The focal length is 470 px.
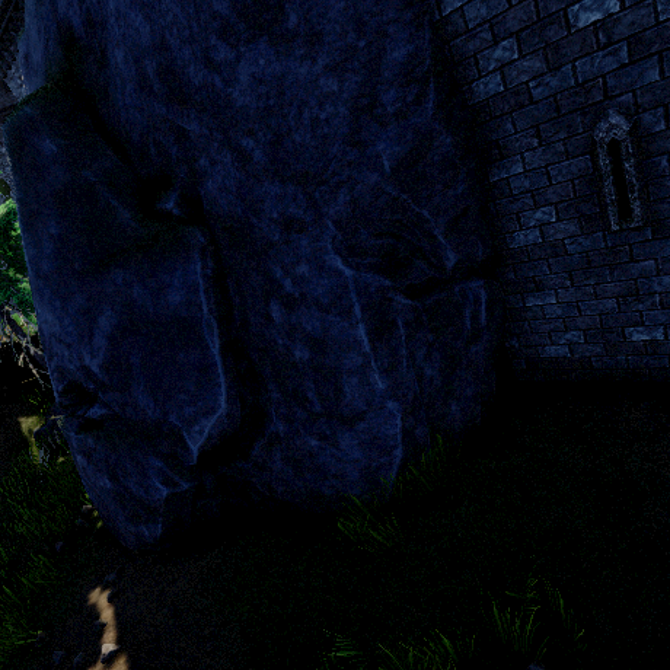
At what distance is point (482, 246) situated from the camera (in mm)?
5265

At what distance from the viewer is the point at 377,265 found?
5.18 meters

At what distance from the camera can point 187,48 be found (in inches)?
209

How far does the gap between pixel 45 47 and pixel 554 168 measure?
7.45 meters

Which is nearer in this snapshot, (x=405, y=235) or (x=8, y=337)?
(x=405, y=235)

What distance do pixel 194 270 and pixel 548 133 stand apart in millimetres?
3927

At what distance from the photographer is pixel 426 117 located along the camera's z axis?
15.2 feet

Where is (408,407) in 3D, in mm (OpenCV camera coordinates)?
(816, 833, 5187)

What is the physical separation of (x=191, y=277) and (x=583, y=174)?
422 cm

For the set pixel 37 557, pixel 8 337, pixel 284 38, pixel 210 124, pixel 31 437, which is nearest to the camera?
pixel 284 38

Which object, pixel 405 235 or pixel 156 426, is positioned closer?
pixel 405 235

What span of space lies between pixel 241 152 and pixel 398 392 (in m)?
3.11

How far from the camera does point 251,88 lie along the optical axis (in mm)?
5060

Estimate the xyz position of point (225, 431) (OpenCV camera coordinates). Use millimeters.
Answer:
(-1376, 1227, 5673)

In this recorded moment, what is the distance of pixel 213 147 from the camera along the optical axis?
17.7 ft

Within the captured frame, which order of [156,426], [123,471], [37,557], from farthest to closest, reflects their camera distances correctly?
[37,557] > [123,471] > [156,426]

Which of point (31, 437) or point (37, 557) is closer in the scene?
point (37, 557)

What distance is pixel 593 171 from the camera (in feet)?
14.6

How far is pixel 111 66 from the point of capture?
6252 mm

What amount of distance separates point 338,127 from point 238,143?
1.14 metres

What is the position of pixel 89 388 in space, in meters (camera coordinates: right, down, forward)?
(-3.34, 0.75, 6.22)

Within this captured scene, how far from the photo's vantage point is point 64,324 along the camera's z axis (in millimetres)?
6164

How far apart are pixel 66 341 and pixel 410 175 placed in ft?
15.8
